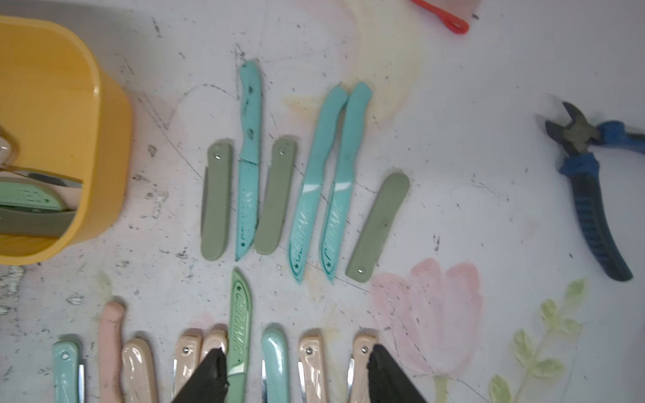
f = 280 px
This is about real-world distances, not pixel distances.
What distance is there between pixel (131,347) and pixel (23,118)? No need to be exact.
220 mm.
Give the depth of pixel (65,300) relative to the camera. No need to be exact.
237 mm.
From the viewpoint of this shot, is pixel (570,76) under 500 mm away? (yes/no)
Yes.
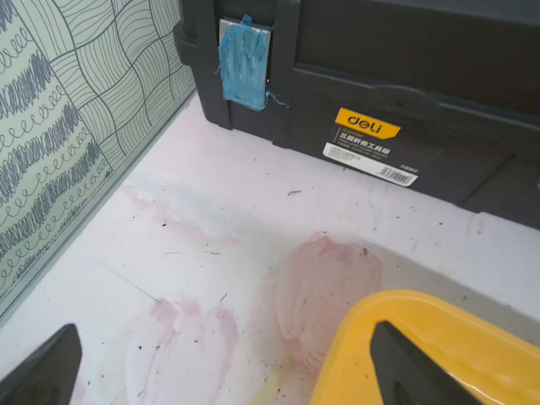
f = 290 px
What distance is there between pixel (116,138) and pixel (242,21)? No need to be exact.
233 mm.
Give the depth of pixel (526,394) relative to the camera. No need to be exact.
225 mm.
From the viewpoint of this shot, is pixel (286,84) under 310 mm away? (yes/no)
Yes.
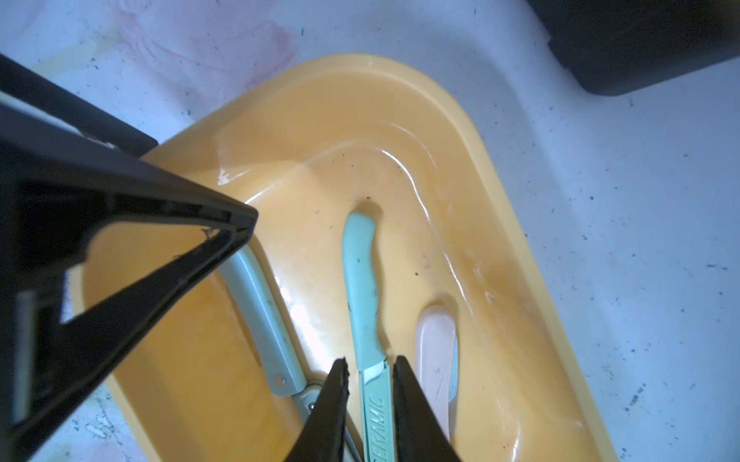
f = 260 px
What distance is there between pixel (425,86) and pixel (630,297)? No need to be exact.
174 mm.
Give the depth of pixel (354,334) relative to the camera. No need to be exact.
151 mm.
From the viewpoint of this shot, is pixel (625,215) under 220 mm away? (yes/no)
Yes.
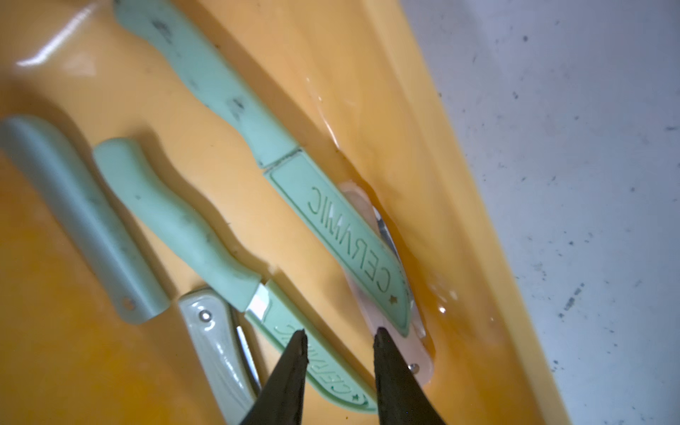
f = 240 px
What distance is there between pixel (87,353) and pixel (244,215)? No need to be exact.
84 mm.
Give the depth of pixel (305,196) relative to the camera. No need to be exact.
95 mm.
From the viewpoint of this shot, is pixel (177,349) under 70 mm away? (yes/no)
No.
